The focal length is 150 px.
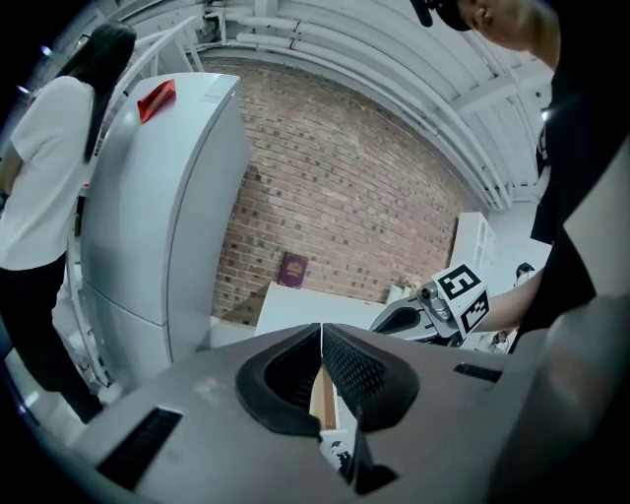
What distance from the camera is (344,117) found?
0.977 meters

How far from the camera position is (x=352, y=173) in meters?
1.048

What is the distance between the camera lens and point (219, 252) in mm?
795

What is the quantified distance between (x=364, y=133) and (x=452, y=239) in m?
1.527

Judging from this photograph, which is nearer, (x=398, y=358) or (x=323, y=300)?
(x=398, y=358)

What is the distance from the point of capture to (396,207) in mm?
1177

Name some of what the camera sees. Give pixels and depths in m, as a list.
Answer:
- desk (296, 308): 0.716 m

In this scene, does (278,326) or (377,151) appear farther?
(377,151)

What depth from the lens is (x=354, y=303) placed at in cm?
105.0

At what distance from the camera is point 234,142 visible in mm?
524

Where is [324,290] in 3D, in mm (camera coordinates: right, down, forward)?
(40, 293, 1093)

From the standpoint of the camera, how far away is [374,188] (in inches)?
43.57

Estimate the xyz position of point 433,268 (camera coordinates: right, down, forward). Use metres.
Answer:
(1.238, 0.180, 1.385)

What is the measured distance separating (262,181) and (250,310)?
2.935ft

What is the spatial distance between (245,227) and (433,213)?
172.9 centimetres

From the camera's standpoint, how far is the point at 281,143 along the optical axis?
0.895m

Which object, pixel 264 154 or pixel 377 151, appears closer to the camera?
pixel 264 154

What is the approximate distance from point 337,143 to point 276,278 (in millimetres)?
1096
